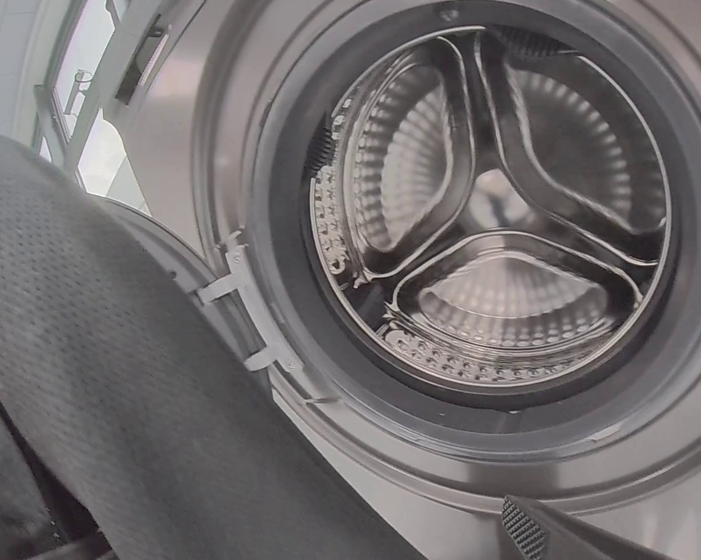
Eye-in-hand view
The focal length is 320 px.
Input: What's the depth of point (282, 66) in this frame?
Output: roughly 20.8 centimetres
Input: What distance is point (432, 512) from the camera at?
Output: roughly 26.7 centimetres
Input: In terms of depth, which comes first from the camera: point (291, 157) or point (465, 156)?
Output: point (291, 157)
